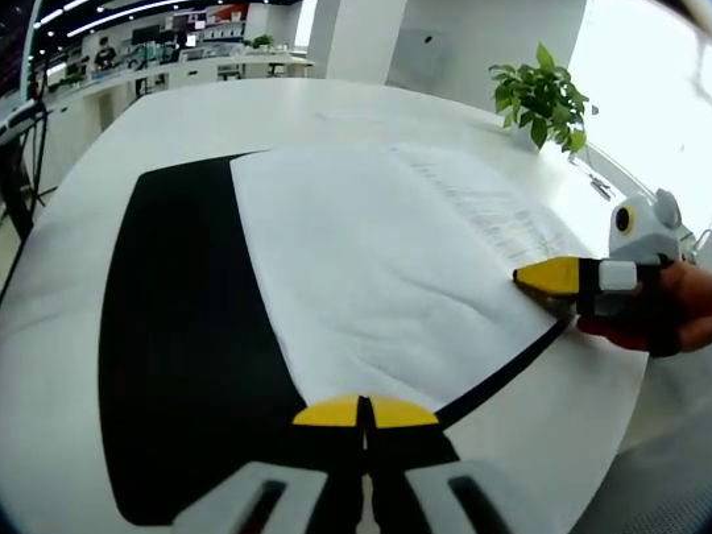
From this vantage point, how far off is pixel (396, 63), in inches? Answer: 112.9 inches
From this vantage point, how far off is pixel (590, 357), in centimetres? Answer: 16.2 centimetres
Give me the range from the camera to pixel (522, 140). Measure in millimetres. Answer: 721 millimetres
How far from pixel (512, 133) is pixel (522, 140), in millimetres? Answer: 85 millimetres
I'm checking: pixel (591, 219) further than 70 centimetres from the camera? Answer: no
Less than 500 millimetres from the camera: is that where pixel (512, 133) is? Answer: no
